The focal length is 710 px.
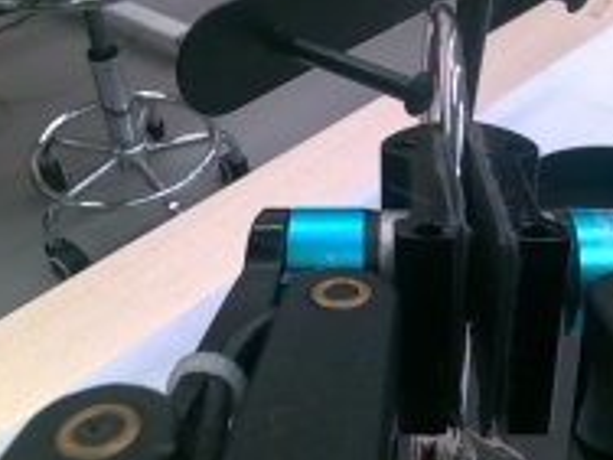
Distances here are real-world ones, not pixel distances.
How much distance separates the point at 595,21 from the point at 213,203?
1.159ft

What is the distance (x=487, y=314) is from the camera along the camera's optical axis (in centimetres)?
8.8

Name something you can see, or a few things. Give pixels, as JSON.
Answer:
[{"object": "metal key ring", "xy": [448, 83]}]

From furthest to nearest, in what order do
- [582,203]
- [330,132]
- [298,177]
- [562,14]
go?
[562,14] > [330,132] > [298,177] > [582,203]

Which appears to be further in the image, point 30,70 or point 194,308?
point 30,70

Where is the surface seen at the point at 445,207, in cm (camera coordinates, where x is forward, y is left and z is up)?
(9.0, -1.8, 0.3)

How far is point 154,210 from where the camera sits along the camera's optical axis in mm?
1279

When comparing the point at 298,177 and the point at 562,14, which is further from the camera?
the point at 562,14

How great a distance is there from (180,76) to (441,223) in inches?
3.10

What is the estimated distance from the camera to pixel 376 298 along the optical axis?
0.075 meters

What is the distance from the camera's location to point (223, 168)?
1.326 meters

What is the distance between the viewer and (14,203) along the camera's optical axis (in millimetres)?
1343

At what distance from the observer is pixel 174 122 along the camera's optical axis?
4.780 ft

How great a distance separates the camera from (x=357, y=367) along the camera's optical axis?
0.212 ft

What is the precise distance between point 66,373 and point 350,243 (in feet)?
0.872

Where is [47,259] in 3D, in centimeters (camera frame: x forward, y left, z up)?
(123.1, 42.2, -4.5)

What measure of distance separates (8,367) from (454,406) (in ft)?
0.949

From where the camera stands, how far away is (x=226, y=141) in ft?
4.347
